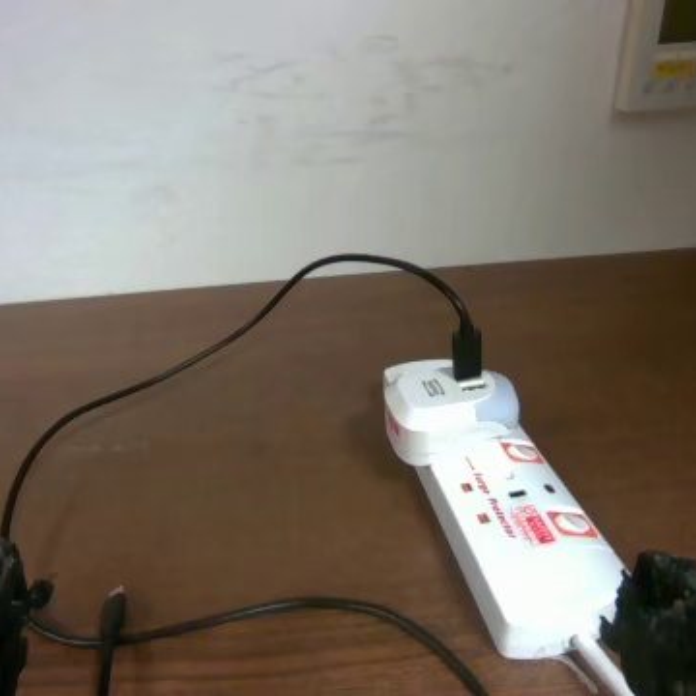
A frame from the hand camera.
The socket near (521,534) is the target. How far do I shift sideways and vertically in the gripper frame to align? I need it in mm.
right 87 millimetres / down 128 millimetres

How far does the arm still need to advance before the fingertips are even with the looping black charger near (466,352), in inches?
9.2 inches

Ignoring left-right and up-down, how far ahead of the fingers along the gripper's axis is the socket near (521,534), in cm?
15.6 centimetres

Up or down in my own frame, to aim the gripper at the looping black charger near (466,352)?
down

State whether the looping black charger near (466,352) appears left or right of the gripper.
right

